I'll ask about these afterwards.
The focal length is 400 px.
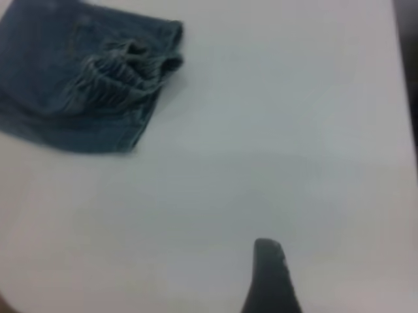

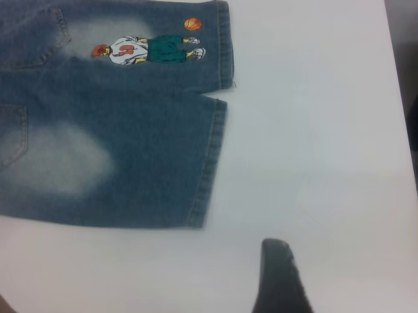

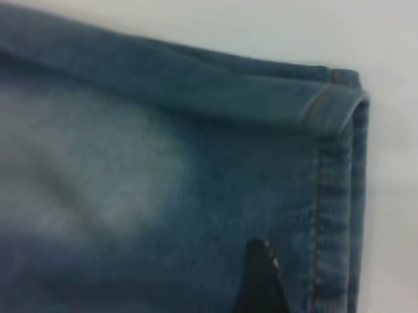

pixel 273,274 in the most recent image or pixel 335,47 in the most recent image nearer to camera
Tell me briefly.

pixel 273,274 in the most recent image

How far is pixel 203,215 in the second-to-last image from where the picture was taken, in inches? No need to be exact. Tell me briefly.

Somewhere near 18 in.

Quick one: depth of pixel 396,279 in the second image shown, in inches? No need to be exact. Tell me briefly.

Looks like 16 in.

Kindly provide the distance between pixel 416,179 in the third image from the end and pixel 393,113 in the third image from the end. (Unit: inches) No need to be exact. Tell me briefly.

It's about 4 in.

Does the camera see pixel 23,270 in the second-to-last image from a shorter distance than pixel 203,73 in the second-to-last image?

yes

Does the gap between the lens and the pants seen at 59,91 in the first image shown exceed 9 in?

yes

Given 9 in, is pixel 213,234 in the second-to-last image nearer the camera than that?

no

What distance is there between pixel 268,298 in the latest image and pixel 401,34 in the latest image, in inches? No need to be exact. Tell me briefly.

It comes to 9 in.

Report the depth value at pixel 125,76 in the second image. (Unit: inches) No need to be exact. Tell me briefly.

It's about 23 in away.

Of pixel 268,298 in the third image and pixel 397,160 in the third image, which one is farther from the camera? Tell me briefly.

Pixel 397,160 in the third image is the farther one.

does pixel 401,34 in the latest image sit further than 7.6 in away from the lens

yes

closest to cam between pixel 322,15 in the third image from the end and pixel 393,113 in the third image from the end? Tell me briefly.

Pixel 393,113 in the third image from the end sits closer.

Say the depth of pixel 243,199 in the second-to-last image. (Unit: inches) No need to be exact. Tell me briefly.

About 18 in.

